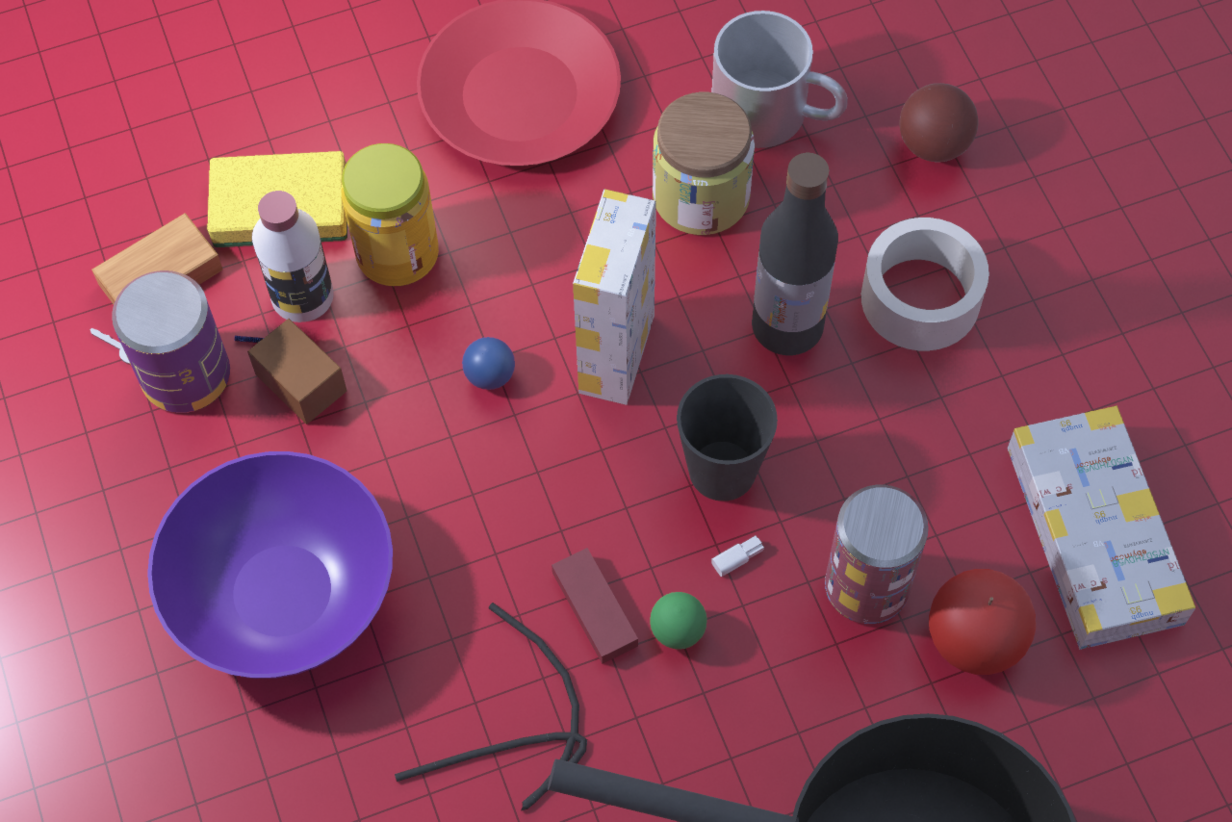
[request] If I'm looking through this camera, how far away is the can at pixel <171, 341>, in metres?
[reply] 1.60 m
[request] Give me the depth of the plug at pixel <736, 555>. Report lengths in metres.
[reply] 1.62 m
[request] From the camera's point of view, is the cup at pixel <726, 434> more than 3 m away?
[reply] No
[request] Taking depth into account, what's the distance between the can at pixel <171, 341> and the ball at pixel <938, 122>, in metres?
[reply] 0.66 m
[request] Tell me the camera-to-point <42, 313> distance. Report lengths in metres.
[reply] 1.74 m
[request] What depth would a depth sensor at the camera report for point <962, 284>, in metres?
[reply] 1.74 m
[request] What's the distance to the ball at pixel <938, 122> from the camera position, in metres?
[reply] 1.74 m
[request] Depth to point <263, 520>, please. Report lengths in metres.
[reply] 1.64 m
